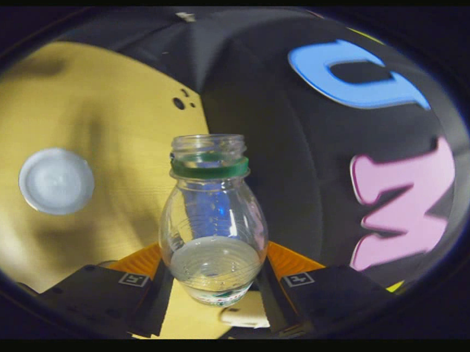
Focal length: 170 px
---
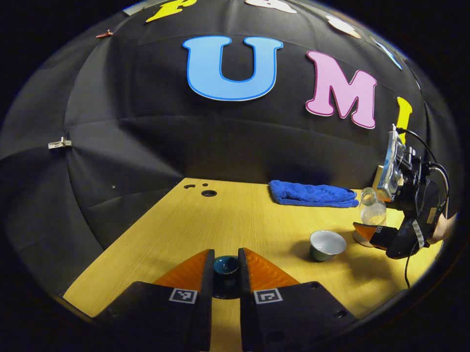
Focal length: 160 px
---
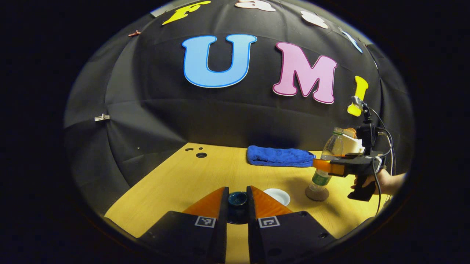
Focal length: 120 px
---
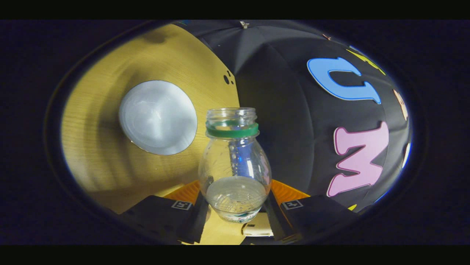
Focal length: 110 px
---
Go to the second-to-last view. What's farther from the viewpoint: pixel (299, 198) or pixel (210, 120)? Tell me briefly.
Pixel (210, 120) lies farther out.
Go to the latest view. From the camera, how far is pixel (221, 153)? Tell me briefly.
Maybe 8.4 centimeters.
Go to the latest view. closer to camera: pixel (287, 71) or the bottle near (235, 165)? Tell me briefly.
The nearer one is the bottle near (235, 165).
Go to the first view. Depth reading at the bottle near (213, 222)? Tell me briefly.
Roughly 8.1 centimeters from the viewpoint.
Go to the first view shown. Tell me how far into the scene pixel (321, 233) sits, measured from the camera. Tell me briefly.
32.2 centimeters from the camera.
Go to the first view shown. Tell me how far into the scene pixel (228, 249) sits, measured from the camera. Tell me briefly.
It's roughly 8.1 centimeters from the lens.
